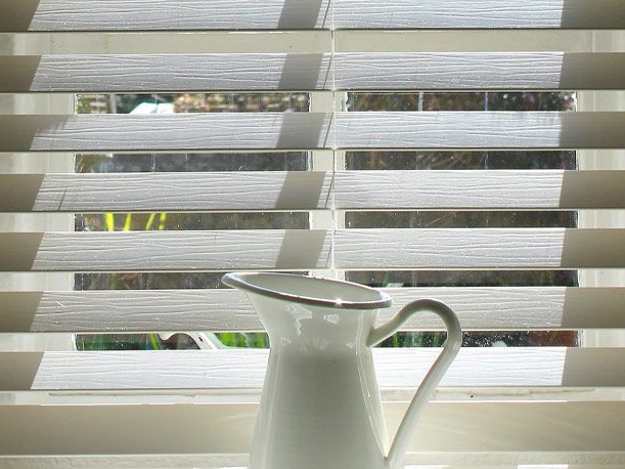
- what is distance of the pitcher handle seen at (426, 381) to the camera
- 152.7 cm.
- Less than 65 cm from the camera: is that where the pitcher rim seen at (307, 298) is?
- No.
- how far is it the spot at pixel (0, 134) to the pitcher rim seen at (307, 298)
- 36.3 cm.
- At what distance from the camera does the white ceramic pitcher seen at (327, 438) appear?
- 148.9 cm.
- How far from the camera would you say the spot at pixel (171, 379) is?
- 163.5 cm.
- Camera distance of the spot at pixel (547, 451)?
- 162.7 cm.
